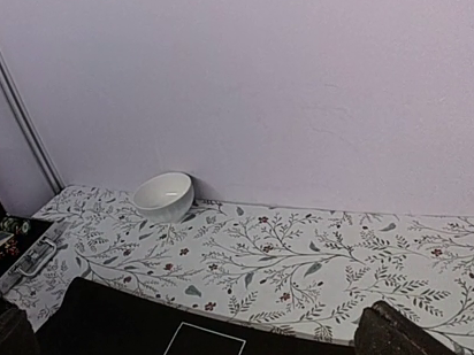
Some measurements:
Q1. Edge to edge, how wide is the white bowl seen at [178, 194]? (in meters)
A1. About 0.113m.

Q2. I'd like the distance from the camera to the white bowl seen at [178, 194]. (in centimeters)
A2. 74.8cm from the camera.

